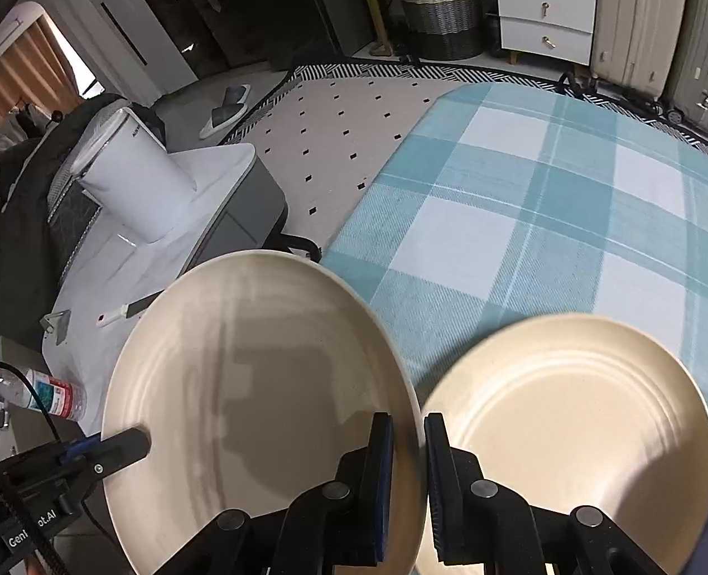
What depth does the camera see the point at (188, 432) at? Give it in metres.
0.162 m
How far apart are the point at (162, 236) and the point at (188, 432) in real space, point to point? Give it in metres.
0.490 m
Which is farther out, the point at (599, 236) or the point at (331, 412)?
The point at (599, 236)
At what distance from the camera does the point at (169, 177) appear? Give it in metres.
0.508 m
Which is more close to camera, the point at (120, 260) or the point at (530, 526)?
The point at (530, 526)
Does the point at (162, 236) fall at a range of less than 0.9 m from the camera?
Yes
